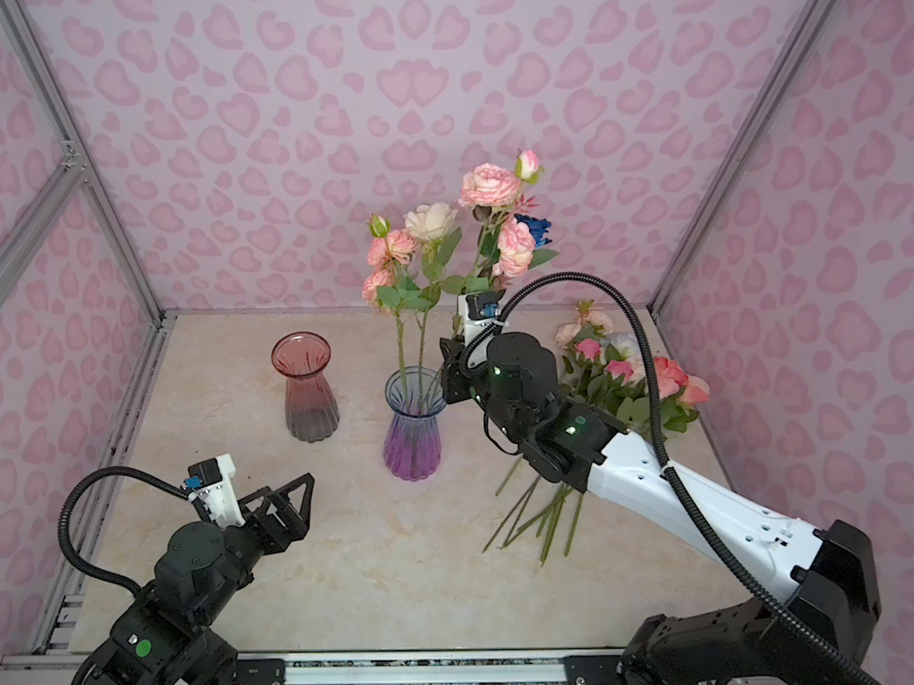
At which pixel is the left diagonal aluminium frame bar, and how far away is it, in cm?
(23, 240), 78.6 cm
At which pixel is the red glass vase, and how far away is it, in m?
(312, 414), 0.939 m
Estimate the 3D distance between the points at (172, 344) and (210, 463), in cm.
62.0
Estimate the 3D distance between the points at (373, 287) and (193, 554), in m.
0.420
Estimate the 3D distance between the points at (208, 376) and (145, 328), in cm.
25.2
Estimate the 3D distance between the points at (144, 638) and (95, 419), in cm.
62.3
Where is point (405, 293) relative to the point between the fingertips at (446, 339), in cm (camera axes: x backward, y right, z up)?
0.3, -5.9, 6.7
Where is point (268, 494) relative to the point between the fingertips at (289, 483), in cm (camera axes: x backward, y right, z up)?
9.2, -1.0, 0.9
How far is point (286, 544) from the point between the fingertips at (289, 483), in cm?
10.9
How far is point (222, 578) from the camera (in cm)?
56.9
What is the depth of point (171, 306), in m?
1.267
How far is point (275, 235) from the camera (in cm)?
111.4
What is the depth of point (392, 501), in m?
0.938
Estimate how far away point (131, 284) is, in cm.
117.1
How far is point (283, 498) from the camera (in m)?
0.646
